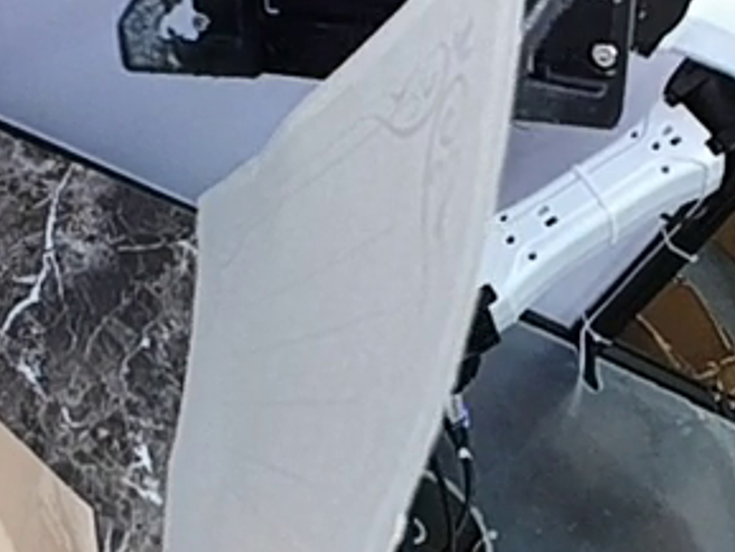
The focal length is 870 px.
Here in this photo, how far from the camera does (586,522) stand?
0.70 meters

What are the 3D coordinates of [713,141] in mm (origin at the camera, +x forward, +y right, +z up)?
(552, 233, 90)

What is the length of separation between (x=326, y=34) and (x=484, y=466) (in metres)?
0.48

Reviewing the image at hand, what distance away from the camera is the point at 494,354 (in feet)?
2.61

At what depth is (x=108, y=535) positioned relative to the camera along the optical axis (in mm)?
474

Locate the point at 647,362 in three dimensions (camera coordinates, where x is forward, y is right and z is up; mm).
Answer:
(933, 310, -95)

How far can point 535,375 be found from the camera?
805mm

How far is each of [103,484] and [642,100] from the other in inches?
20.19

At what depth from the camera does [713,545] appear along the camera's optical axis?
30.17 inches

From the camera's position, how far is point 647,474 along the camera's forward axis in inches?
31.13

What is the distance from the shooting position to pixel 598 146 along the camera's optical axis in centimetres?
73.1

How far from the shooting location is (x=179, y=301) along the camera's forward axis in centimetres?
64.1

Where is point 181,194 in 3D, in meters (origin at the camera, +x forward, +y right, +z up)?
(0.797, -0.172, 0.076)

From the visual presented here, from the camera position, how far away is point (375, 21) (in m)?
0.27
